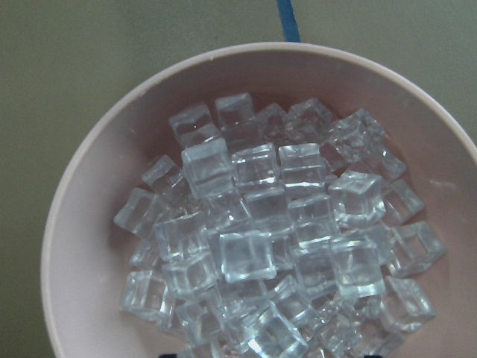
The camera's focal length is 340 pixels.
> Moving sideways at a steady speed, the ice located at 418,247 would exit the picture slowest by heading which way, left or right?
left
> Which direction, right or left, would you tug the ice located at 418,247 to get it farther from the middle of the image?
right
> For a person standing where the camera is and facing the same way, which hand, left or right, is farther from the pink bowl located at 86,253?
right
